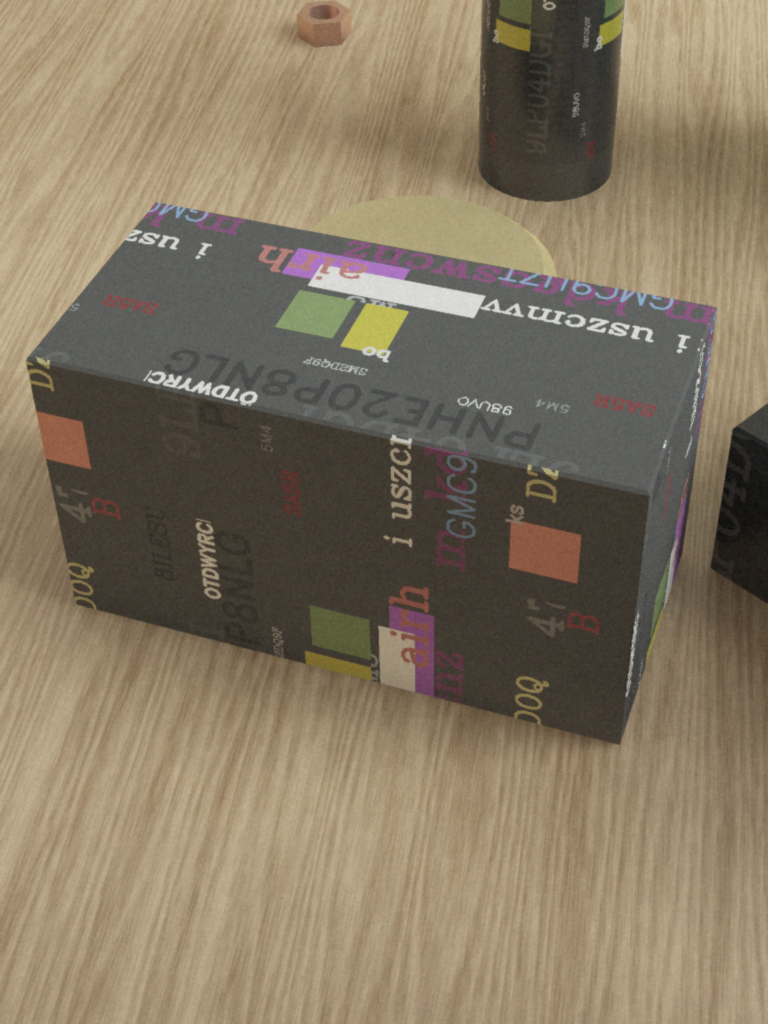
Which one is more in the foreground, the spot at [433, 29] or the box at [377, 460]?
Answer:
box at [377, 460]
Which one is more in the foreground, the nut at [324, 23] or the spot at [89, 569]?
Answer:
spot at [89, 569]
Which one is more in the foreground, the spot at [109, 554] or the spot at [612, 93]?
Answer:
spot at [109, 554]
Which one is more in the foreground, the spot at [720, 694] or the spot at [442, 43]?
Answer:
spot at [720, 694]
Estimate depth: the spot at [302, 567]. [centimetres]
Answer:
41.2
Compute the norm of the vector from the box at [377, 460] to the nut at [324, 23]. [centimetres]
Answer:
34.9
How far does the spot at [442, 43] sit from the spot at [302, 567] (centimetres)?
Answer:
34.1
